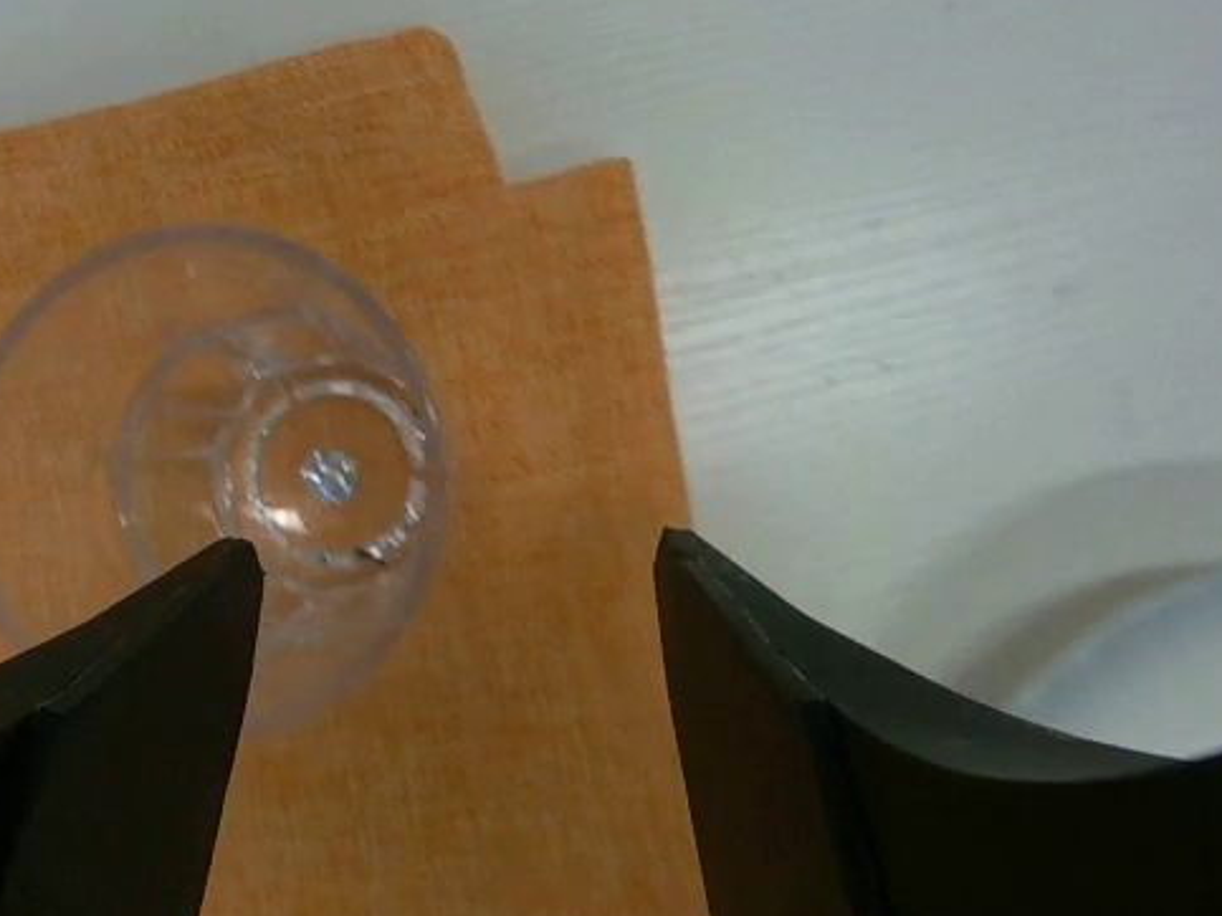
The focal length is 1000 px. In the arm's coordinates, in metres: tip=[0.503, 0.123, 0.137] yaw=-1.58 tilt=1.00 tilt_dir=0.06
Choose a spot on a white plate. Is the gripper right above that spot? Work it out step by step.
White plate: at (1170, 600)
Going straight down, the gripper lands at: (512, 552)
Error right in the picture ~ 0.154 m
Error up in the picture ~ -0.014 m
Picture right, in the arm's axes = (cos(yaw), sin(yaw)) = (cos(-1.58), sin(-1.58)) = (-0.009, -1.000)
Picture up, in the arm's axes = (-sin(yaw), cos(yaw)) = (1.000, -0.009)
Move = error right * picture right + error up * picture up = 0.154 * (-0.009, -1.000) + (-0.014) * (1.000, -0.009) = (-0.015, -0.154) m
Goal = tip + move = (0.503, 0.123) + (-0.015, -0.154) = (0.488, -0.031) m
Length of the move = sqrt((-0.015)**2 + (-0.154)**2) = 0.155 m
Lined up (within 0.02 m)? 0.155 >= 0.02, so no
